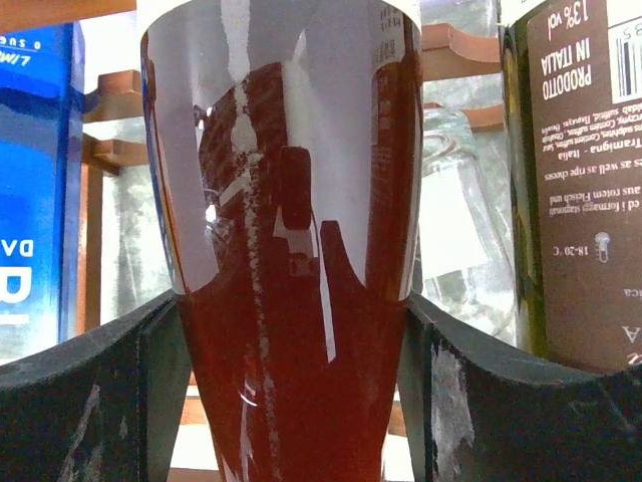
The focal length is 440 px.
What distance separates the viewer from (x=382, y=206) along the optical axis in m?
0.11

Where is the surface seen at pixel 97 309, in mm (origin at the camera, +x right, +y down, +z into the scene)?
(-208, 64, 399)

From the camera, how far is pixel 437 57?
25.0 cm

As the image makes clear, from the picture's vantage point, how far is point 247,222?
0.10 meters

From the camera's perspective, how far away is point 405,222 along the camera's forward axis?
0.12m

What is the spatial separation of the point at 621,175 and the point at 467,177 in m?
0.27

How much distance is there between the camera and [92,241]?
39.7 cm

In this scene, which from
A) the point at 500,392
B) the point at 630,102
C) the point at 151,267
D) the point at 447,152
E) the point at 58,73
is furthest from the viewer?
the point at 151,267

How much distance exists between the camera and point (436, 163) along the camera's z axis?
34.3cm

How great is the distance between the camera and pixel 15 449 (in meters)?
0.06

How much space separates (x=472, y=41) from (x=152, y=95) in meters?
0.21

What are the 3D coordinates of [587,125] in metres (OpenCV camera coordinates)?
(0.053, -0.023, 0.087)

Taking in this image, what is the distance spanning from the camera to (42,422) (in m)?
0.06

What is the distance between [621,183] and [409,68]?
0.177 ft

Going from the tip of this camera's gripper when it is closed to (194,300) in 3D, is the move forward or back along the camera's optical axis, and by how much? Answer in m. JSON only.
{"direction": "back", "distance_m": 0.037}

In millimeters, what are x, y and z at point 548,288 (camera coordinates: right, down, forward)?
(51, 11, 98)

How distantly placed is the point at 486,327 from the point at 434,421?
247mm

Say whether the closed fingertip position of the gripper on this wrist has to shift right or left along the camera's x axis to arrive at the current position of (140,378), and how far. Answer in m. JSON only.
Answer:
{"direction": "left", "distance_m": 0.031}

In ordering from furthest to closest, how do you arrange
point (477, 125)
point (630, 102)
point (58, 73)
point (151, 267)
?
point (151, 267)
point (477, 125)
point (58, 73)
point (630, 102)

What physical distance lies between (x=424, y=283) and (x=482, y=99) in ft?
0.55

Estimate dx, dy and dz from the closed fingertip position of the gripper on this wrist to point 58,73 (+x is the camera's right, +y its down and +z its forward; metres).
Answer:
(-0.142, -0.114, 0.095)

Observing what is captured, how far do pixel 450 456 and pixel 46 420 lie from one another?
0.228 ft

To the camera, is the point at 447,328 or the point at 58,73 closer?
the point at 447,328

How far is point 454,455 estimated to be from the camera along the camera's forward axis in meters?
0.08

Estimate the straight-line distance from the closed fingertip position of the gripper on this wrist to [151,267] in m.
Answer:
0.31

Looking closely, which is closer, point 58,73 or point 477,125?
point 58,73

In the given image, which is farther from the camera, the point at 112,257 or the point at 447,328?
the point at 112,257
